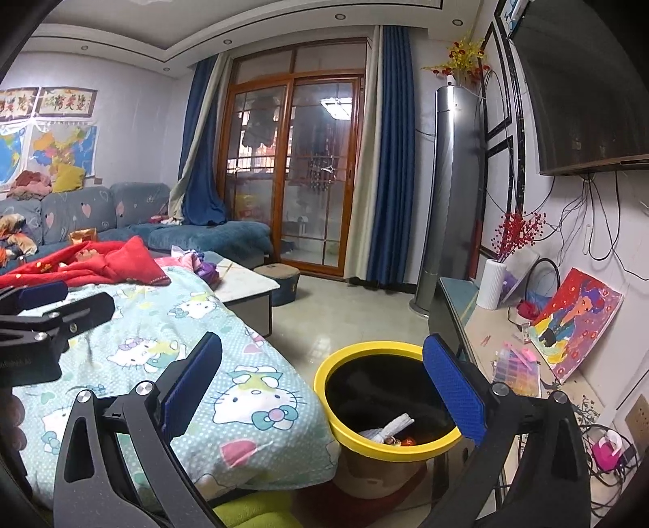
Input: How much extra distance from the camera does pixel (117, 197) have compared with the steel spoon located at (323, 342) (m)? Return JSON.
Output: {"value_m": null}
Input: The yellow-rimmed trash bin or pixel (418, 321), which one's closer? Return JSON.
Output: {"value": "yellow-rimmed trash bin"}
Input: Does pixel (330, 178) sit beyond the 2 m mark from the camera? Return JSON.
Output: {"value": true}
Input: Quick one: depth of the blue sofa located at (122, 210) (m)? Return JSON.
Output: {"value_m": 2.09}
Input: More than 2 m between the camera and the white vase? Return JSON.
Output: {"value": false}
